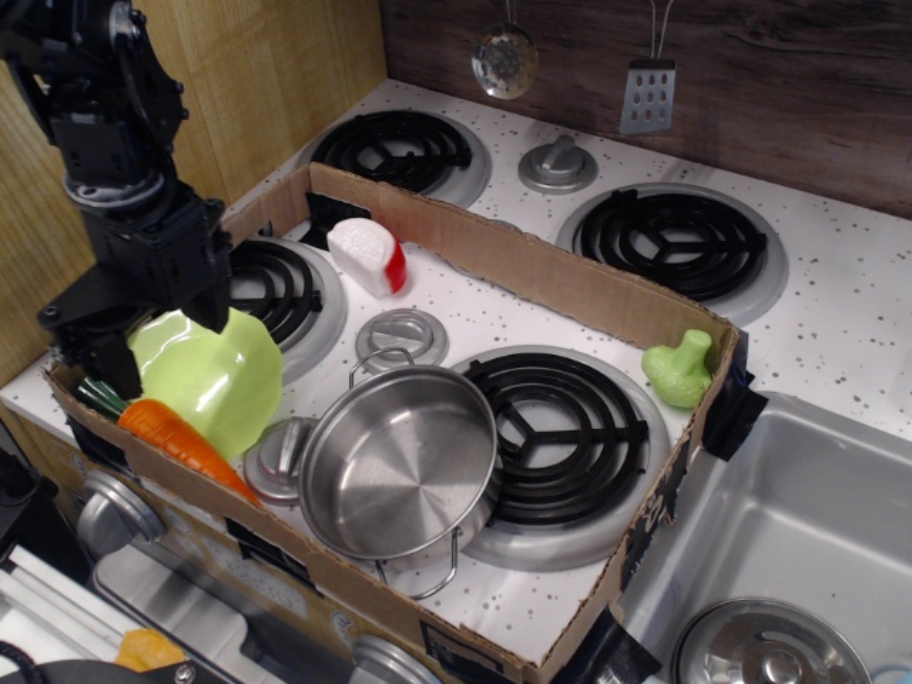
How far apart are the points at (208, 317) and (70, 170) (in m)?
0.12
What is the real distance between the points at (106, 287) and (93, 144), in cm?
6.8
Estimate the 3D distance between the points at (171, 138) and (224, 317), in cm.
11.2
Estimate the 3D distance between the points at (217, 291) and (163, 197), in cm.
8.2
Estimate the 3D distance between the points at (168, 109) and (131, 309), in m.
0.10
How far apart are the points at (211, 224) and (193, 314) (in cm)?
6.6
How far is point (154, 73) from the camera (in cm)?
32.7
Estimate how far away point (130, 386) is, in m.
0.40
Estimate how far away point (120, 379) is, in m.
0.39
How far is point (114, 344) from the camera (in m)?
0.38
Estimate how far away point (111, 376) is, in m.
0.39
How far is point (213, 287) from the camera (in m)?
0.42
